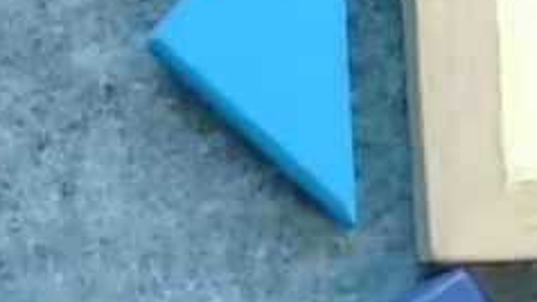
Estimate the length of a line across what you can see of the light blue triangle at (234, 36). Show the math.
Physical span ≈ 2.3 cm
Opposite edges: (149, 40), (345, 32)
Span in pixels = √((345 − 149)² + (40 − 32)²) = 196 px
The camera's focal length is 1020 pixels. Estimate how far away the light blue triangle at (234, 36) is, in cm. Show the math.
Depth = focal length × physical span ÷ span in pixels = 1020 × 2.3 ÷ 196 = 12.0 cm
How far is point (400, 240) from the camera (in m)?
0.127
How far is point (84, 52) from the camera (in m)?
0.130
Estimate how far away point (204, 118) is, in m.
0.129
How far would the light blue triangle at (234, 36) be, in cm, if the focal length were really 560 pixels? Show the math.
Depth = focal length × physical span ÷ span in pixels = 560 × 2.3 ÷ 196 = 6.6 cm
